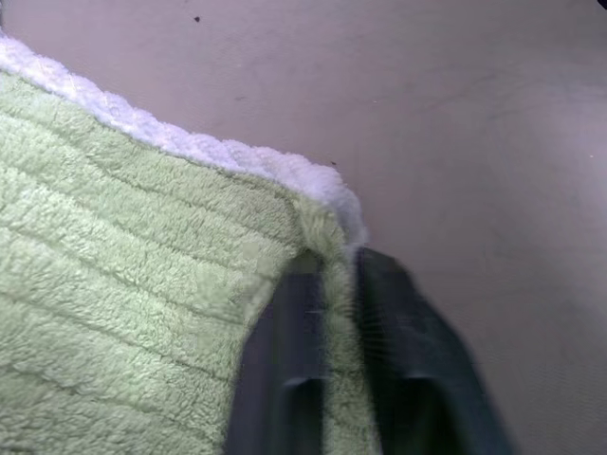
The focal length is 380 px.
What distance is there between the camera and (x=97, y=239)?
0.289 ft

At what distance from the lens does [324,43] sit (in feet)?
0.380

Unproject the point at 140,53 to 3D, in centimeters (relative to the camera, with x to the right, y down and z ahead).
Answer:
(-4.9, -5.2, 11.1)

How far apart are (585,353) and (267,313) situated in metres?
0.077

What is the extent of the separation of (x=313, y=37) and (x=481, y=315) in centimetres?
9.4

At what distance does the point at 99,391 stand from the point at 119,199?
4.4cm

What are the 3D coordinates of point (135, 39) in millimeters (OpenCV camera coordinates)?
(-51, -57, 112)

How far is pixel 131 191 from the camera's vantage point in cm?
9.3

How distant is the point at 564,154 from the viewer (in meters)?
0.107

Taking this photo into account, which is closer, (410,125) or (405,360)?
(405,360)

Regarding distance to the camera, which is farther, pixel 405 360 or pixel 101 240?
pixel 101 240

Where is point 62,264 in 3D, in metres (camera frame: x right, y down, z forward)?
(-0.055, 0.008, 0.084)

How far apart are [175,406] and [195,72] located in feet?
0.295

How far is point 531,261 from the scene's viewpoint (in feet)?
0.317

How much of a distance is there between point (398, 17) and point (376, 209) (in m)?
0.067

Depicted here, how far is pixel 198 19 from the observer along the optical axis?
0.117 meters

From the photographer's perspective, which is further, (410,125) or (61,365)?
(410,125)

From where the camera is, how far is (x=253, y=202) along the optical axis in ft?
0.313

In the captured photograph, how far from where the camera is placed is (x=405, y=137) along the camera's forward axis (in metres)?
0.107

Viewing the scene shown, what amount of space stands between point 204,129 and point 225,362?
6.2cm

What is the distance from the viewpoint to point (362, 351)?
0.078 m
